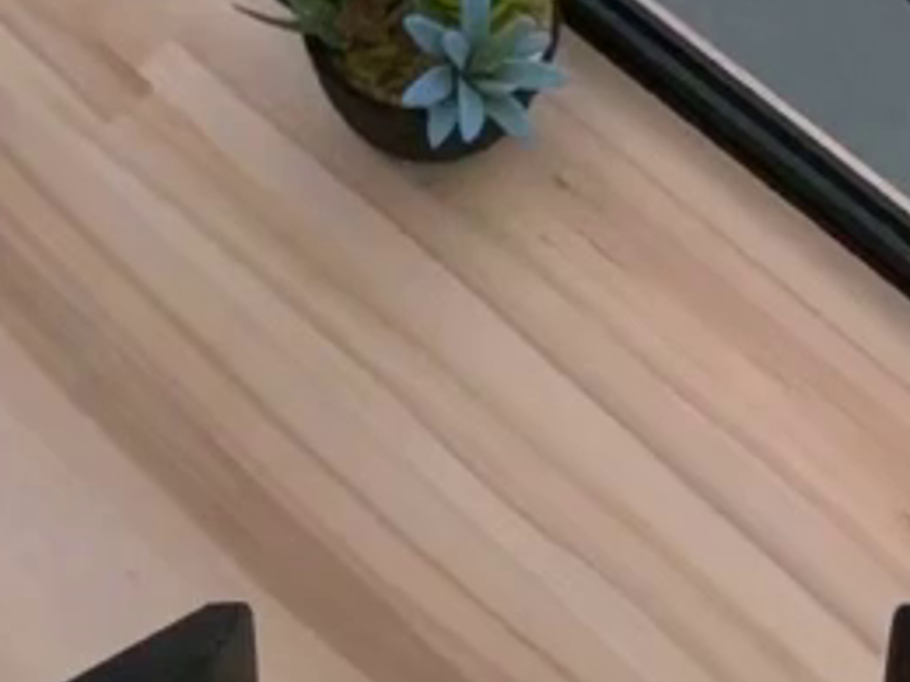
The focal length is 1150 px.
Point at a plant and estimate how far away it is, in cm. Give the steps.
Pixel: (491, 71)
Endpoints: (445, 25), (525, 136)
Apparent size = sqrt((525 - 445)^2 + (136 - 25)^2) = 137 px
Physical size ≈ 4.8 cm
Distance = focal length * physical size / apparent size = 1150 * 4.8 / 137 = 40.3 cm
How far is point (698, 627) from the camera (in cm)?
43.3
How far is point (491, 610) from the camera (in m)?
0.429
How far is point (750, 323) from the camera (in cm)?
47.9
